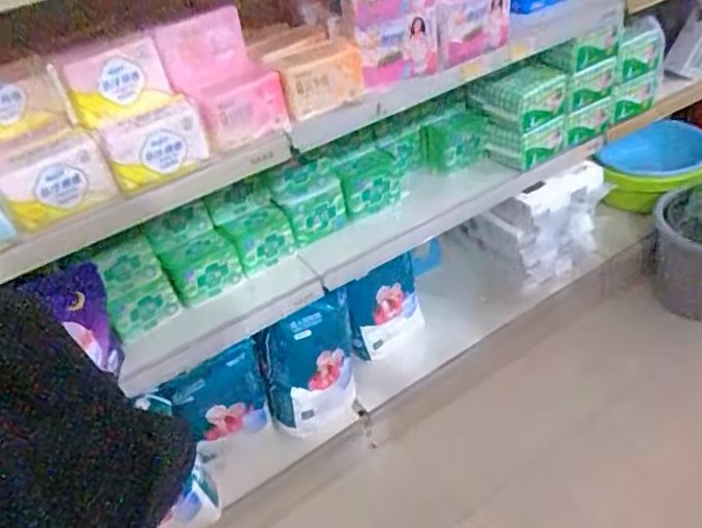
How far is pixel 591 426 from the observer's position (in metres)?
1.783

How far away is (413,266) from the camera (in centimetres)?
178.3

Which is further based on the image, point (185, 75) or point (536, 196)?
point (536, 196)

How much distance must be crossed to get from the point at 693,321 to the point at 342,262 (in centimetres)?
120.0

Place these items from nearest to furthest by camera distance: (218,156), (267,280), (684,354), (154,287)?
1. (218,156)
2. (154,287)
3. (267,280)
4. (684,354)

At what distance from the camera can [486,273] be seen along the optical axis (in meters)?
1.696

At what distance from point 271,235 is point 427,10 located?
549mm

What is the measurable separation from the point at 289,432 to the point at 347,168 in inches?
25.65

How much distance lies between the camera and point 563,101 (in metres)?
1.396

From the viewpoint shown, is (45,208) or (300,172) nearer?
(45,208)

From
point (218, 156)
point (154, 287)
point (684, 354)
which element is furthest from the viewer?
point (684, 354)

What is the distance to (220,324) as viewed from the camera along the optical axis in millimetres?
1317

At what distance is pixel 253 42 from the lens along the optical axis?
3.878 feet

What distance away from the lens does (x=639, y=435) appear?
1766 mm

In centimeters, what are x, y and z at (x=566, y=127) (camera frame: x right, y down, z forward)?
(51.6, -32.5, 141.9)

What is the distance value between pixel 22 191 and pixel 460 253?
3.681ft

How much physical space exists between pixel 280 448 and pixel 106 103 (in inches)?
35.60

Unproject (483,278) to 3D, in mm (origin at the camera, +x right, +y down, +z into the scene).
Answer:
(380, 41, 1706)

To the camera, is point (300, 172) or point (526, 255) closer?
point (300, 172)

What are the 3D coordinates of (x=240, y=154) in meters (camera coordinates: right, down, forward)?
(-0.186, -0.184, 1.017)

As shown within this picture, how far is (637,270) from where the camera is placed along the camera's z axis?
1.845 m

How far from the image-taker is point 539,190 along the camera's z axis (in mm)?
1465

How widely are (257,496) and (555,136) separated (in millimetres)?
1135
